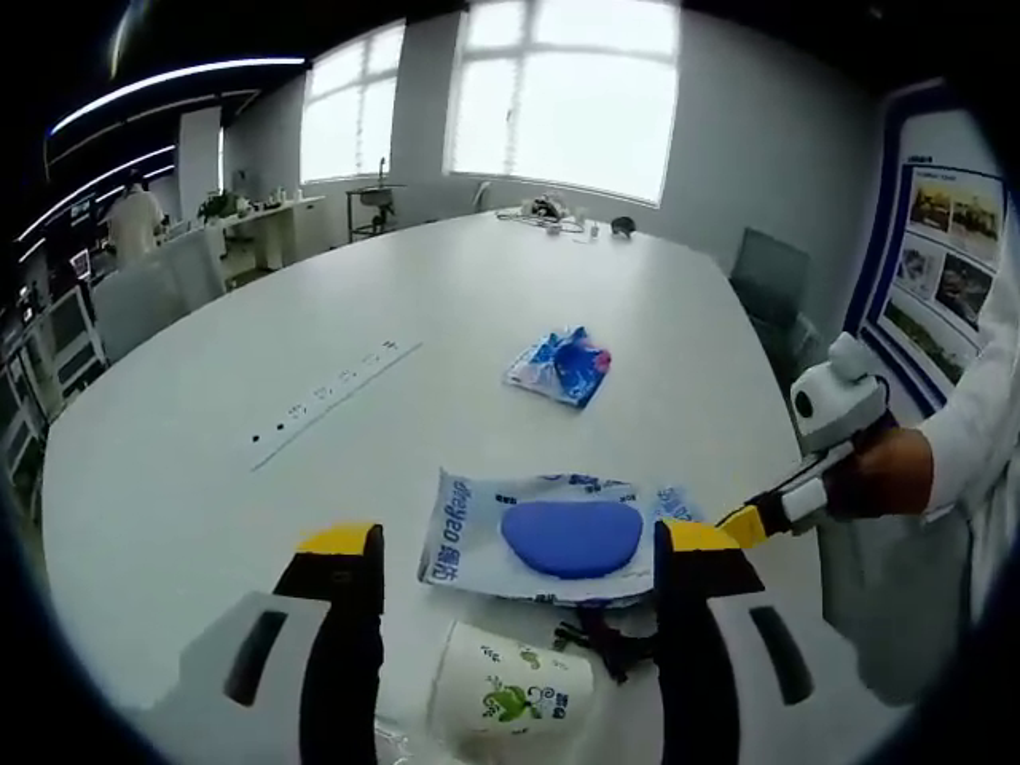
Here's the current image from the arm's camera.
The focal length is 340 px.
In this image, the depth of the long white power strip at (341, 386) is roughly 370 mm.
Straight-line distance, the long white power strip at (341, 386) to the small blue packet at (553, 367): 258 mm.
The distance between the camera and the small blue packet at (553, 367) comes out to 390 mm.
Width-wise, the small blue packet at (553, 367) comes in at 112 mm.
